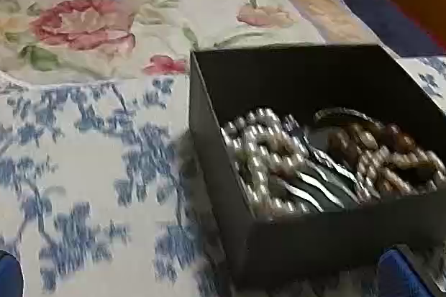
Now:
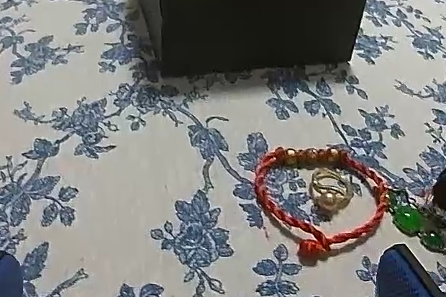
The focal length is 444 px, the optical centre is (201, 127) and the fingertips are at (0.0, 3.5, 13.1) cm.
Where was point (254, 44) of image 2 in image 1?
[351, 253]
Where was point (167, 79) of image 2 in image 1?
[242, 296]
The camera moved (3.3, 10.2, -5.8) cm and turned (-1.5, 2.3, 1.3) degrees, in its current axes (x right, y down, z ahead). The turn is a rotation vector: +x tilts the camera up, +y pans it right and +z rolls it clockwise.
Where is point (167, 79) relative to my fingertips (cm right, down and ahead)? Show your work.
In image 1: (242, 296)
Lens distortion: noticeable, but triangulation still works here
With the camera's turn undone = (242, 296) rotated by (1.5, -2.3, -1.3) degrees = (227, 282)
Parallax in y = 282 − 79 = 203 px
Pixels from centre = 282 − 127 = 155 px
Depth = (focal length × move down − pixels from centre × move ahead) ÷ parallax = (444 × 10.2 − 155 × (-5.8)) ÷ 203 = (4528.8 − (-899)) ÷ 203 = 5427.8 ÷ 203 = 26.7 cm
Right of the camera = (x − centre x) × depth ÷ focal length = (167 − 201) × 26.7 ÷ 444 = -2.0 cm
Down from the camera = (y − centre y) × depth ÷ focal length = (79 − 127) × 26.7 ÷ 444 = -2.9 cm
From the fingertips = (right, down, depth) − fingertips = (-2.0, -2.9, 26.7) − (0.0, 3.5, 13.1) = (-2.0, -6.4, 13.6) cm
Is that point where the fingertips would close? no
